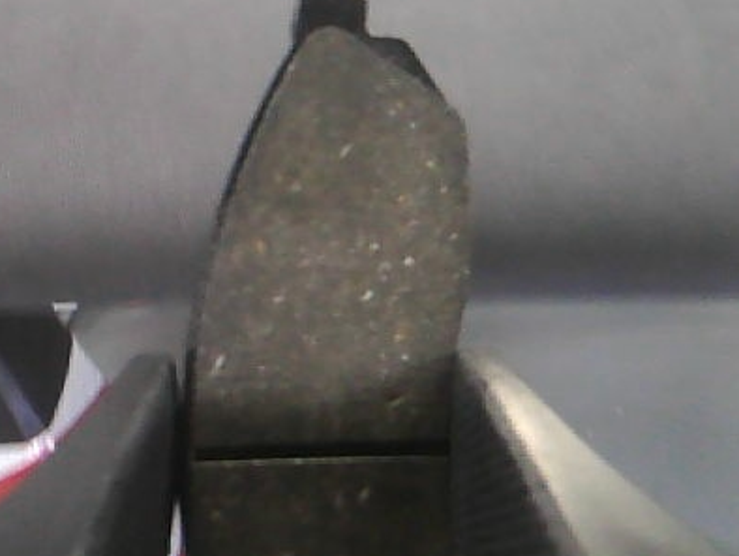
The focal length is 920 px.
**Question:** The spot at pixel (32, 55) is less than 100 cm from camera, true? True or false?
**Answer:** true

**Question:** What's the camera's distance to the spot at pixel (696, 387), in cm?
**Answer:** approximately 107.6 cm

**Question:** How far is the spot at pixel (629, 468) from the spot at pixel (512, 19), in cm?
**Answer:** approximately 63.2 cm

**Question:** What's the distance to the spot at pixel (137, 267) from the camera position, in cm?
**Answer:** approximately 46.6 cm

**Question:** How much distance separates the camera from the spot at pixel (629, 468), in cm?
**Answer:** approximately 103.6 cm

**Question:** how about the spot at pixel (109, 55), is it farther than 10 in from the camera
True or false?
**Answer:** true

